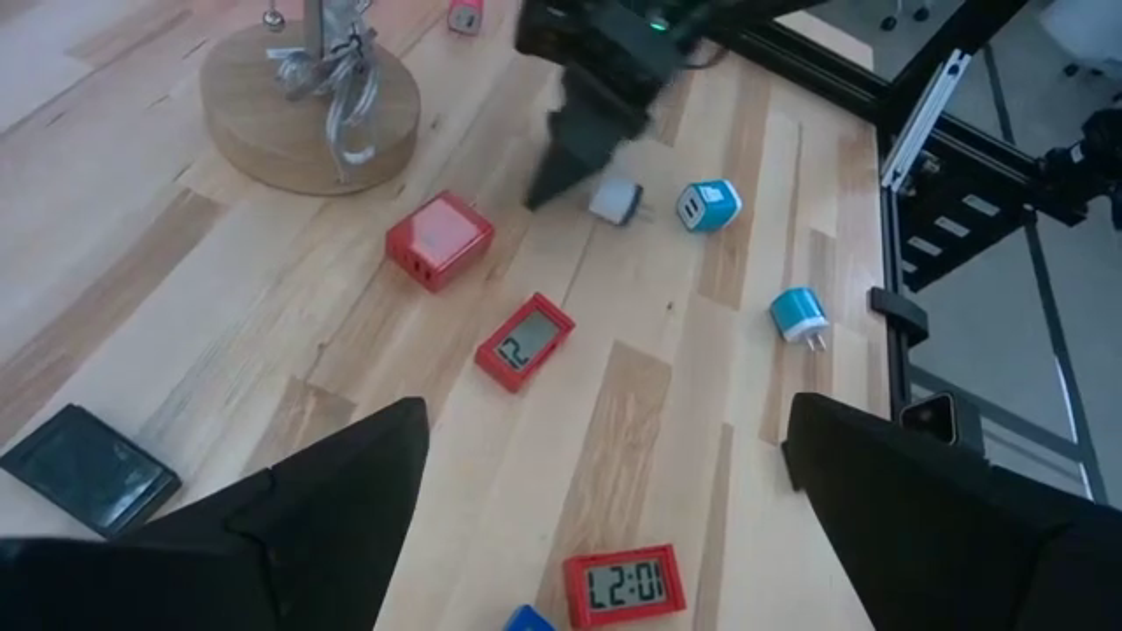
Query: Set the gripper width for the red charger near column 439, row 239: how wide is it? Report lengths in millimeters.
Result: 62 millimeters
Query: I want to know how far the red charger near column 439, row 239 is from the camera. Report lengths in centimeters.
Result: 37.0 centimeters
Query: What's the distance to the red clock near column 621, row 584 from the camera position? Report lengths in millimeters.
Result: 309 millimeters
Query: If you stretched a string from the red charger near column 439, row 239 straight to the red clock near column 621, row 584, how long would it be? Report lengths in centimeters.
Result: 23.5 centimeters
